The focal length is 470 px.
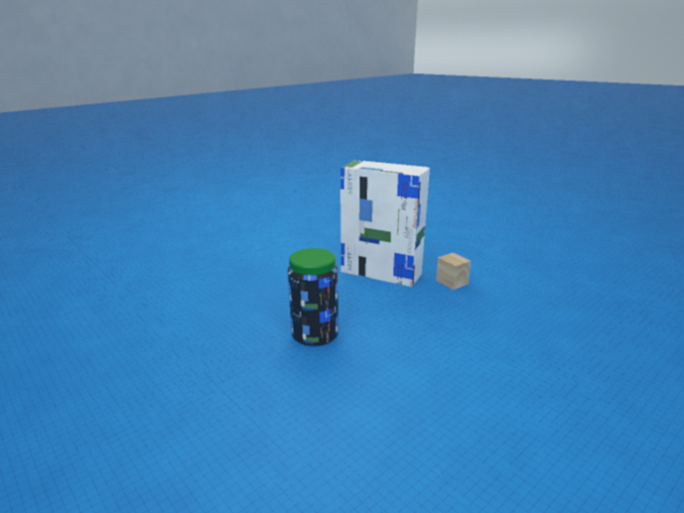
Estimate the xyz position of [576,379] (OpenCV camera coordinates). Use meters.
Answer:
(0.328, 0.173, 0.676)

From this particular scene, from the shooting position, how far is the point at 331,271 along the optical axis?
0.70 meters

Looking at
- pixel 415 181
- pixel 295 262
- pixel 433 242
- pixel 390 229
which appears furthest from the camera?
pixel 433 242

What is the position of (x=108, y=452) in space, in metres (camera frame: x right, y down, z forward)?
(-0.277, 0.234, 0.548)

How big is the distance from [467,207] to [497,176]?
37.7 centimetres

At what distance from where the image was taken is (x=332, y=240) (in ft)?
3.74

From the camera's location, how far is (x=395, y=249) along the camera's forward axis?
0.91 meters

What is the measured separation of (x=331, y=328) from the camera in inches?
29.03

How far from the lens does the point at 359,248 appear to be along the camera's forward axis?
37.11 inches

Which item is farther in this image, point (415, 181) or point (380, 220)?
point (380, 220)

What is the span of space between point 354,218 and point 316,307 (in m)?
0.27

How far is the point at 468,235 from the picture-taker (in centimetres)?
116.3

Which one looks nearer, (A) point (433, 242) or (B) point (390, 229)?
(B) point (390, 229)

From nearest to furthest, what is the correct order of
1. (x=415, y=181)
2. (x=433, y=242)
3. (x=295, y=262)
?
(x=295, y=262), (x=415, y=181), (x=433, y=242)

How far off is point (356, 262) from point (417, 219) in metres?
0.16

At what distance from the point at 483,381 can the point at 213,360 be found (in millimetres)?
396

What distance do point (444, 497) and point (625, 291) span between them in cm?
61.7

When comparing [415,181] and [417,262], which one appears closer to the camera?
[415,181]

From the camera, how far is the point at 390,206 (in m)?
0.88

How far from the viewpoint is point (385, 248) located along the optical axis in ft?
3.01

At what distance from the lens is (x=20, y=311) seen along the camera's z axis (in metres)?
0.84

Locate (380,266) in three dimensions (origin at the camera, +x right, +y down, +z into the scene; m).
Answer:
(0.076, 0.019, 0.938)

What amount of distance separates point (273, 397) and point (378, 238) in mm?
394
